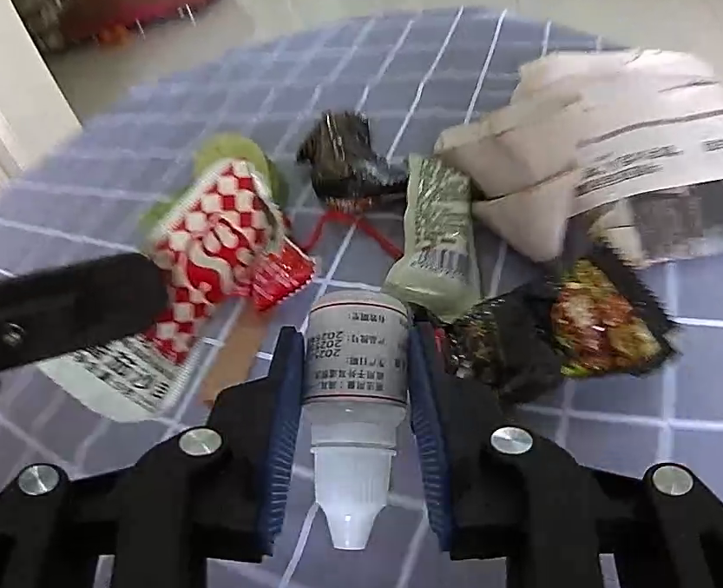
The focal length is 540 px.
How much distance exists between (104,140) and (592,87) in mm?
319

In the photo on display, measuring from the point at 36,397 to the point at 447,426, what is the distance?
200mm

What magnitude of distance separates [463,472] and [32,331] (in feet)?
0.250

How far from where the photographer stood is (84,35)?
276.9 centimetres

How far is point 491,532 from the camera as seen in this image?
0.066 meters

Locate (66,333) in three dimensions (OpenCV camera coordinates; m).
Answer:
(-0.055, 0.009, 0.091)

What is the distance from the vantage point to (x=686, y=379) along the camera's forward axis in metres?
0.144

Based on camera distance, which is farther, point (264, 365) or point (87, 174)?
point (87, 174)

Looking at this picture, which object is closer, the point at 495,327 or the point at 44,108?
the point at 495,327

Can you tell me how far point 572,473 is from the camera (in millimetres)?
69

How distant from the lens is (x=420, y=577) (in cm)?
13.3

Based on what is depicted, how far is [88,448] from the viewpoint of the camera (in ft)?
0.603

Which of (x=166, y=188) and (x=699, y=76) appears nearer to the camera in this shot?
(x=699, y=76)

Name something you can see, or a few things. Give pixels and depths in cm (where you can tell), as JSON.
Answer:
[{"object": "black snack bag", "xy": [568, 331], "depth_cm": 14.8}, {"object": "green-white packet", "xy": [434, 235]}, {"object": "small white bottle", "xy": [357, 349], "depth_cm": 11.6}]

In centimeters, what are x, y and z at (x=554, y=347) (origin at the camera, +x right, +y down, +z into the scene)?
(5.5, 1.7, 14.7)

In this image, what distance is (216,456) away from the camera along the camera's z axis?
0.072 m

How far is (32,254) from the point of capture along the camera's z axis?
280 mm

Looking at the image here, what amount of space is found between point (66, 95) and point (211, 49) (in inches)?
36.66
